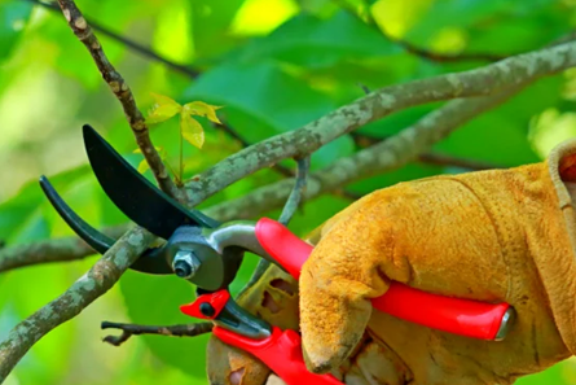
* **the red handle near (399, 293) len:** 10.8 cm
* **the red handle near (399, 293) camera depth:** 54.6 cm
